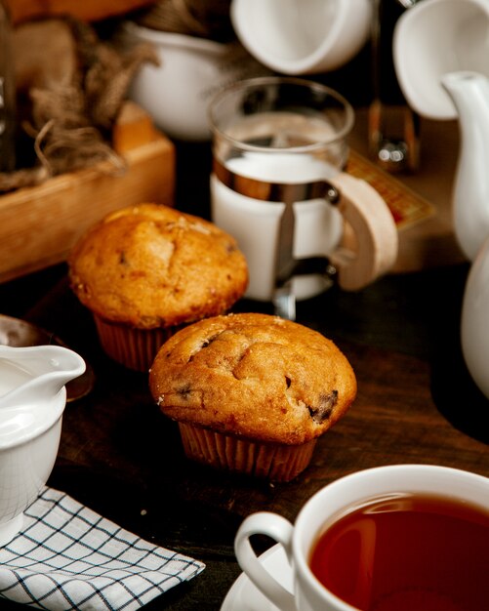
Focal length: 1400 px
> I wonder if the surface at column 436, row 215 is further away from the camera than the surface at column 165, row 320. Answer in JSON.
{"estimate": true}
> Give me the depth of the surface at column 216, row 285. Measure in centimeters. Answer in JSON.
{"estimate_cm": 63.7}
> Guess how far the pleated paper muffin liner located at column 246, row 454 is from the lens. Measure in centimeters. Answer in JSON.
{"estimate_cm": 59.1}
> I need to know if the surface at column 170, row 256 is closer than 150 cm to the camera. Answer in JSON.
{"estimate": true}
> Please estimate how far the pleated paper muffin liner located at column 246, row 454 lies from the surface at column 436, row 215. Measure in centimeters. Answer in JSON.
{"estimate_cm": 21.3}
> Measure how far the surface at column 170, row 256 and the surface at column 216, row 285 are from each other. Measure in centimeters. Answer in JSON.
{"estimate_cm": 2.5}
